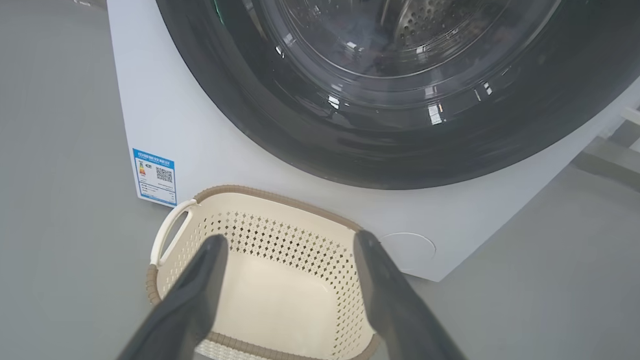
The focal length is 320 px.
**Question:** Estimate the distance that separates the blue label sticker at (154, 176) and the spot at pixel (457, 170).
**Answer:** 16.7 in

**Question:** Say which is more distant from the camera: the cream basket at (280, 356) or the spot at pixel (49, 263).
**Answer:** the spot at pixel (49, 263)

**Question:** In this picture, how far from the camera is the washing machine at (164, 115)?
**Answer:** 15.9 in

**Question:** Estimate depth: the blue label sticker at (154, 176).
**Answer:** 18.7 in

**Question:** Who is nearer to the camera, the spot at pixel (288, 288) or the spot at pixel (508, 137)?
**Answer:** the spot at pixel (508, 137)

